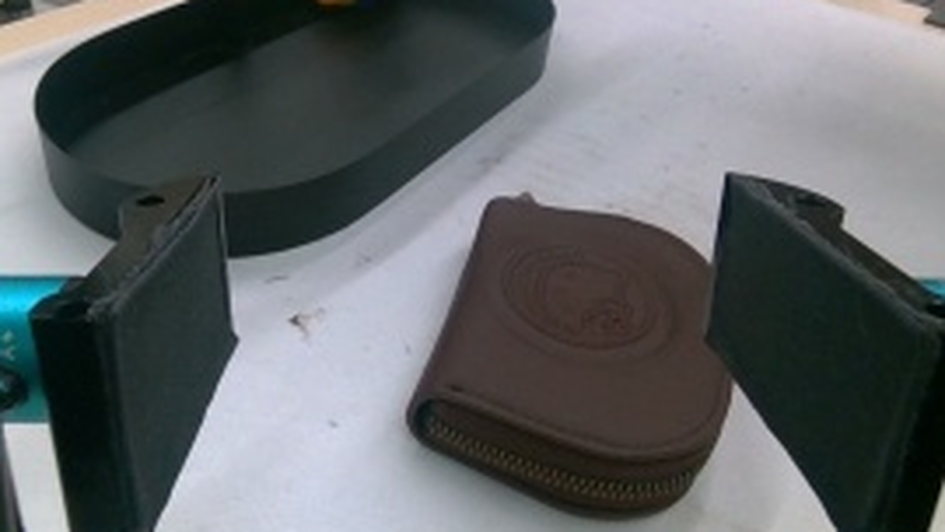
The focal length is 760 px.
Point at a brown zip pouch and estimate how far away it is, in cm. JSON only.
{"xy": [575, 383], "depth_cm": 21.2}
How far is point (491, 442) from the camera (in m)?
0.21
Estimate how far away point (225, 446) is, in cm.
21.9
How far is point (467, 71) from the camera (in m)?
0.41
